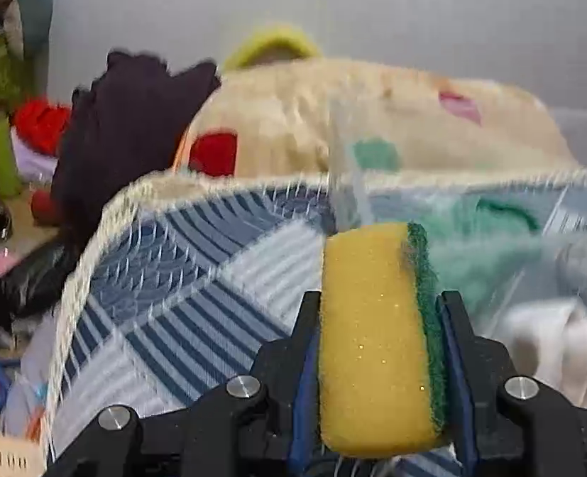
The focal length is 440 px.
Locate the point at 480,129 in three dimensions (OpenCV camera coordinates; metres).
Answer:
(0.143, -0.084, 0.308)

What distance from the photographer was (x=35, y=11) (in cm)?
117.2

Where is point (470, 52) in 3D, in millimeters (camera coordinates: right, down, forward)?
(646, -698, 1433)

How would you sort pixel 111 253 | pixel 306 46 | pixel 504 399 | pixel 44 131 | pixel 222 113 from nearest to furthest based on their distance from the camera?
pixel 504 399
pixel 111 253
pixel 222 113
pixel 44 131
pixel 306 46

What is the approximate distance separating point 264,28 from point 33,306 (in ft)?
4.013

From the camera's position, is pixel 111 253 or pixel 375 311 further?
pixel 111 253

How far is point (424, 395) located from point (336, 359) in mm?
22

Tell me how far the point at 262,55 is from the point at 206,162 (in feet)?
3.188

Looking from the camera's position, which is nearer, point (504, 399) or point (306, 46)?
point (504, 399)

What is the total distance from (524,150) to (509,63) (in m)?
1.427

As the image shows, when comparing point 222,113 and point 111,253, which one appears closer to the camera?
point 111,253

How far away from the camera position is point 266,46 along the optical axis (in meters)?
1.408

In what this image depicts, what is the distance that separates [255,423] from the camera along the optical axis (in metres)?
0.078

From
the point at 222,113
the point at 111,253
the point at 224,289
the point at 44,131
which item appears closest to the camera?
the point at 224,289

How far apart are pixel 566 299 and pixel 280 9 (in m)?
1.433

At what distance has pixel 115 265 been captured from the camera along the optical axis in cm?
27.1

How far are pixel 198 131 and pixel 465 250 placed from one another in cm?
55.9

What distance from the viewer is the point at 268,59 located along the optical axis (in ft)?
4.706

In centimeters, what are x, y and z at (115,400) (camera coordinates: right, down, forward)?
(-9.0, 7.9, 19.2)

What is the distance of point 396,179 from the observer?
0.327 m

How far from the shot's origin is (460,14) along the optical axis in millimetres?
1345

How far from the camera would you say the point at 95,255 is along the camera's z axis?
0.963 ft

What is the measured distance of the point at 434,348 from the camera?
94 mm
